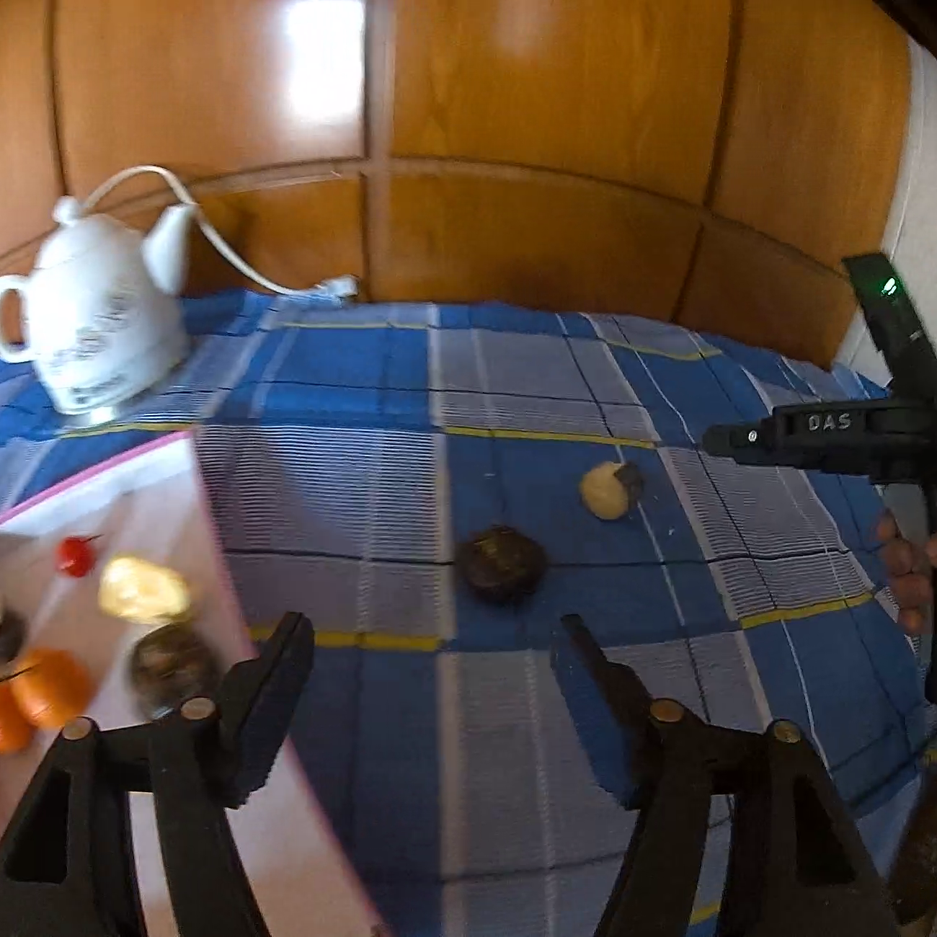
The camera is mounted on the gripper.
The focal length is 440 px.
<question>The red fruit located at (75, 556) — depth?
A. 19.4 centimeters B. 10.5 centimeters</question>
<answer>A. 19.4 centimeters</answer>
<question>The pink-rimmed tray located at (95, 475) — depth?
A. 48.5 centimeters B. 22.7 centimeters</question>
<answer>B. 22.7 centimeters</answer>
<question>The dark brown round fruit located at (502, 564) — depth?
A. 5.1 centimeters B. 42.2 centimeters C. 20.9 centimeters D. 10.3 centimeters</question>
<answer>C. 20.9 centimeters</answer>
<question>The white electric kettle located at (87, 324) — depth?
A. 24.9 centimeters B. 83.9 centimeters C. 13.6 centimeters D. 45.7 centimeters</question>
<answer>A. 24.9 centimeters</answer>
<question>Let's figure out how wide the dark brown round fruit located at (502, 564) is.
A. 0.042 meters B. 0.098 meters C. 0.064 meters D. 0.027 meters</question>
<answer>A. 0.042 meters</answer>
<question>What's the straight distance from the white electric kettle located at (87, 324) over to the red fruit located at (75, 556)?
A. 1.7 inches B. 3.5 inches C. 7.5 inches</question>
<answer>C. 7.5 inches</answer>
